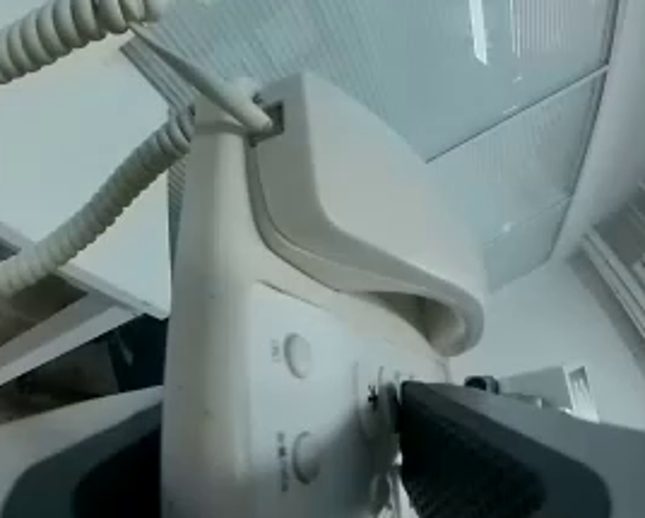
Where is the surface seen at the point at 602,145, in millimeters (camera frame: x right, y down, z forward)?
(1630, -616, 1742)

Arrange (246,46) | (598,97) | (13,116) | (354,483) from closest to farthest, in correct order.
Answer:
1. (354,483)
2. (13,116)
3. (246,46)
4. (598,97)

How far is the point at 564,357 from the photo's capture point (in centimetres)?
284.9

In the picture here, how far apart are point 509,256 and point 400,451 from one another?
282.8 centimetres

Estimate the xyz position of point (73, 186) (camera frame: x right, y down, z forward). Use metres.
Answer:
(-0.306, -0.083, 0.386)

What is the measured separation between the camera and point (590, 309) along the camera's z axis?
293.5 cm

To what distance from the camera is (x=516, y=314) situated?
304.8 cm

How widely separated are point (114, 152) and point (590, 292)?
12.471 ft

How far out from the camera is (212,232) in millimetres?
63

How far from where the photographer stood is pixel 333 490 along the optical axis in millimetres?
72

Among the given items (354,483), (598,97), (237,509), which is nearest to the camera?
(237,509)

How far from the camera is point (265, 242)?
69mm

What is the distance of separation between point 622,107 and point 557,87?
661mm

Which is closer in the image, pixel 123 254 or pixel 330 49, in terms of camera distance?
pixel 123 254

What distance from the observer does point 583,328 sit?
9.507 feet

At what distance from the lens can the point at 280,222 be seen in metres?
0.069

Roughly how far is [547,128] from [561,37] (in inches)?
19.10

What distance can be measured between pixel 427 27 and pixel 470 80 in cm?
29.9

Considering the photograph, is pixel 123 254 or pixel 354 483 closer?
pixel 354 483

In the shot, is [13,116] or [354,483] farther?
[13,116]

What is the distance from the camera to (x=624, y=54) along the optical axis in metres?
1.189

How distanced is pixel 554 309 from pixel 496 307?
55.0 centimetres

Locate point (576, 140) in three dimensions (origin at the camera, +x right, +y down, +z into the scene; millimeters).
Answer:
(1352, -595, 1640)
